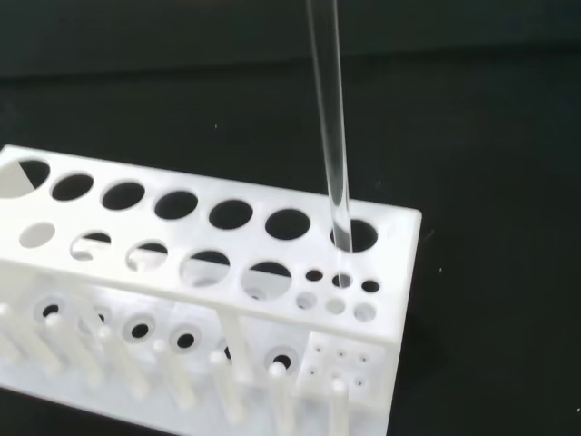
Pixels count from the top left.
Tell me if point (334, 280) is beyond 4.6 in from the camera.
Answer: yes
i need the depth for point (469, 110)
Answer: 17.2 in
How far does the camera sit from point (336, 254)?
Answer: 9.6 in
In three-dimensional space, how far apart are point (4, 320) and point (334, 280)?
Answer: 6.2 in
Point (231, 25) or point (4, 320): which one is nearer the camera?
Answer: point (4, 320)
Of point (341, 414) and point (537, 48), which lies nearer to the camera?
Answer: point (341, 414)
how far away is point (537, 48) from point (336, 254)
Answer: 13.7 in
